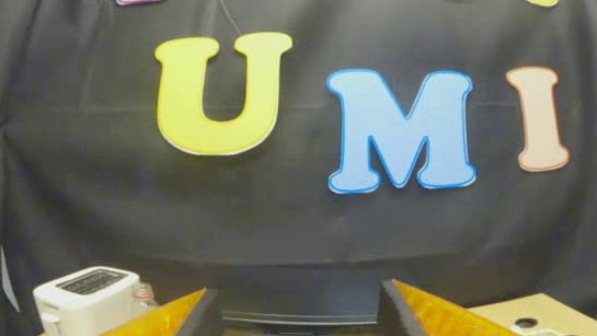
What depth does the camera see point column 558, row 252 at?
approx. 30.8 in
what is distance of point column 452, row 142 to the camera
approx. 31.2 in
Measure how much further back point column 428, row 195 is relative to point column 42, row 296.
approx. 14.2 in
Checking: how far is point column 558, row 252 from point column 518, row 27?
approx. 29.8 in
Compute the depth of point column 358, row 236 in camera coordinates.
approx. 31.4 in
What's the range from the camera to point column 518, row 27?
approx. 31.9 in
